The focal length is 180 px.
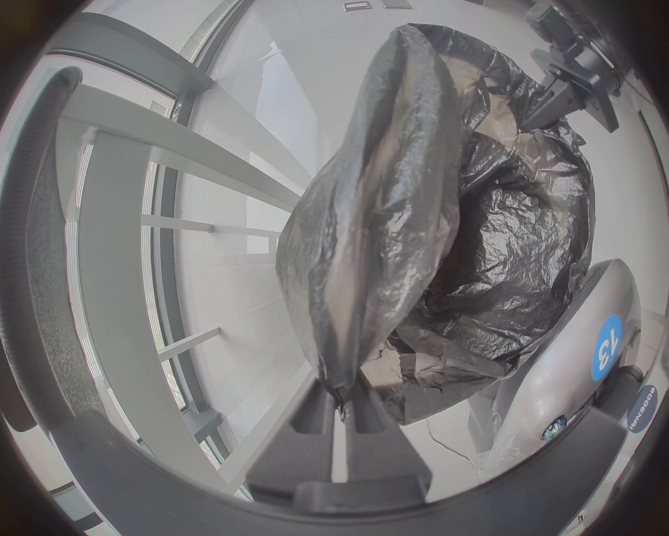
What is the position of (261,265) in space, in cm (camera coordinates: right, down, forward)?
(-19.4, -1.0, 46.3)

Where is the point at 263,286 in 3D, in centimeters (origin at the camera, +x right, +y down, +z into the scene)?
(-19.3, 4.6, 46.8)

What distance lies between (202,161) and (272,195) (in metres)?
0.11

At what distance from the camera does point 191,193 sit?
0.51m

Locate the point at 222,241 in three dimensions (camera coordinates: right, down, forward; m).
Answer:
(-0.339, -0.085, 0.490)

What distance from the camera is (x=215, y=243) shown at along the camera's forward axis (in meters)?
0.50

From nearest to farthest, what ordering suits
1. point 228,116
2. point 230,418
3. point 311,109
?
point 311,109 < point 228,116 < point 230,418

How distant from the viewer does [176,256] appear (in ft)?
1.80

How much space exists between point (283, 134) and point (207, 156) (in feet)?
1.35

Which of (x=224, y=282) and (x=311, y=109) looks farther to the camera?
(x=224, y=282)

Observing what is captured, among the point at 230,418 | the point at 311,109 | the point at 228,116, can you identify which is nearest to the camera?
the point at 311,109

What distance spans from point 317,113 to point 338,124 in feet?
0.25

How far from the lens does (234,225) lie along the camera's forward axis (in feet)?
1.56

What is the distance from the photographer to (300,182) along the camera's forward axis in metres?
0.42

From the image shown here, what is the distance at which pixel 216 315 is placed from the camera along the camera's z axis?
20.53 inches

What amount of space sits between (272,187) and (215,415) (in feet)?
3.09

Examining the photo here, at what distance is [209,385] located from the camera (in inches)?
22.88

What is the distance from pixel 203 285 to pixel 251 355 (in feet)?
0.92

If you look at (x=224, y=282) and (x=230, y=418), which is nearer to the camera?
(x=224, y=282)

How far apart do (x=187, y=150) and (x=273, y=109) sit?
20.19 inches

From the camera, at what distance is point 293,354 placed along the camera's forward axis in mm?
466

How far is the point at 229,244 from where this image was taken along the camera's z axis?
484 mm
